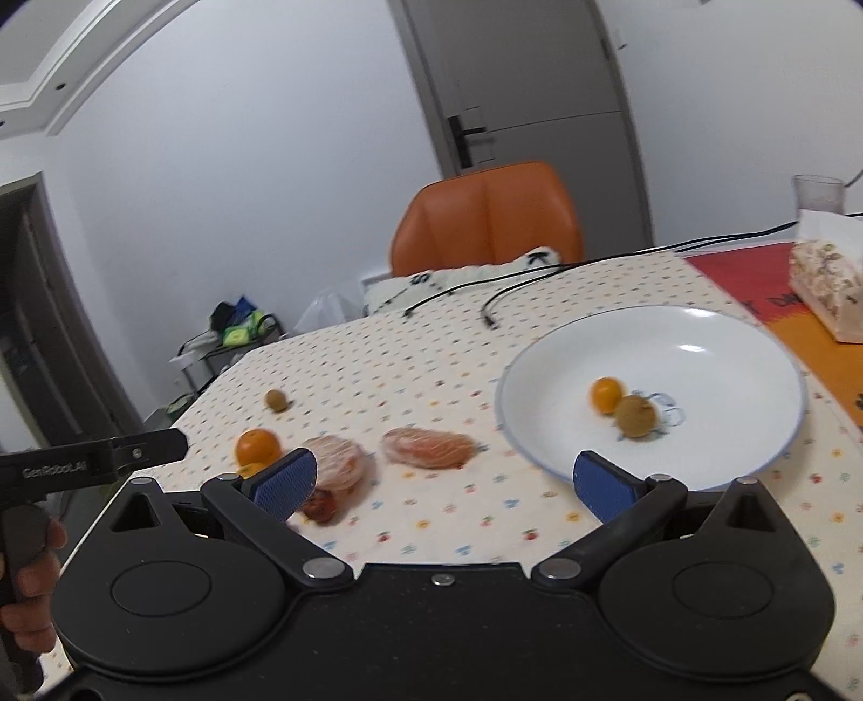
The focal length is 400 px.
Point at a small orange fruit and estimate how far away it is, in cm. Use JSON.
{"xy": [607, 392], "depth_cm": 25.3}
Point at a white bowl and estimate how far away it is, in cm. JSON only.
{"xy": [729, 392], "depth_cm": 22.8}
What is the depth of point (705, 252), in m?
0.479
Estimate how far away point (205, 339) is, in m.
1.854
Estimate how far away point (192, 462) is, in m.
0.366
